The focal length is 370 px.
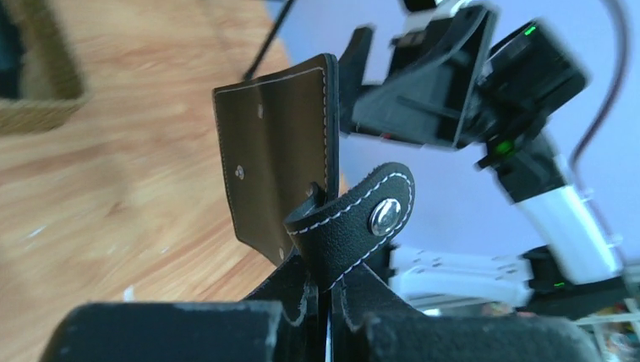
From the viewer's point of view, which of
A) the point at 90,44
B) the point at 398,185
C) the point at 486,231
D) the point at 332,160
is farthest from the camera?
the point at 486,231

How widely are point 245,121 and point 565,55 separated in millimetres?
262

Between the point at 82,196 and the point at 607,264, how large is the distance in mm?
591

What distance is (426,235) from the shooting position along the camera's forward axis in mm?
862

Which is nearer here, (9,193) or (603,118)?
(9,193)

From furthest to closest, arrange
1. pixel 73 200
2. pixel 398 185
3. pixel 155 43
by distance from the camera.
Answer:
pixel 155 43 > pixel 73 200 > pixel 398 185

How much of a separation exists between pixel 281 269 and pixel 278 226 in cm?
7.4

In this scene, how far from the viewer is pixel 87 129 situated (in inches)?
15.54

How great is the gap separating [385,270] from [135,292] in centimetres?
33.0

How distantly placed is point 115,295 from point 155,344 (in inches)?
15.52

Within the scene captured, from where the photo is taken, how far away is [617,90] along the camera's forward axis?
61.7cm

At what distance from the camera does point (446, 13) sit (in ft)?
0.959

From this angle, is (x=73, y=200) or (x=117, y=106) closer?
(x=73, y=200)

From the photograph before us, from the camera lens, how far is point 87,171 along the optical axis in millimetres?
381

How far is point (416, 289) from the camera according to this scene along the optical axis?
0.537 m

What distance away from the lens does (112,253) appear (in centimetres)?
37.5

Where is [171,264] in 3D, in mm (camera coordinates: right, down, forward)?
(-172, 97, 424)

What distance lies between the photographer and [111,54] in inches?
17.62

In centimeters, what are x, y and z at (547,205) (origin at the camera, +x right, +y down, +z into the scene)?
(24.6, 2.7, 38.5)

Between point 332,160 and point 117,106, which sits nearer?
point 332,160

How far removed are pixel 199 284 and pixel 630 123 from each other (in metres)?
0.750

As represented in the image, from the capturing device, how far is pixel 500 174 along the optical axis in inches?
14.13

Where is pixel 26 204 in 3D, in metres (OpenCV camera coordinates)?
(-0.262, 0.021, 0.329)
